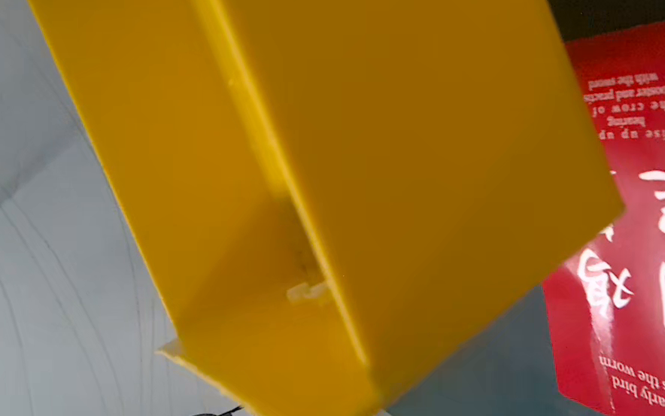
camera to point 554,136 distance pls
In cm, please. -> 8.1 cm
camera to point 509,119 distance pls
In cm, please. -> 7.9 cm
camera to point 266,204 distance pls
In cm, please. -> 24.1 cm
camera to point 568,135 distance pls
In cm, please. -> 8.2 cm
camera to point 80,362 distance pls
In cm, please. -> 72.8 cm
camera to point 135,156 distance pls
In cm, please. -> 22.5 cm
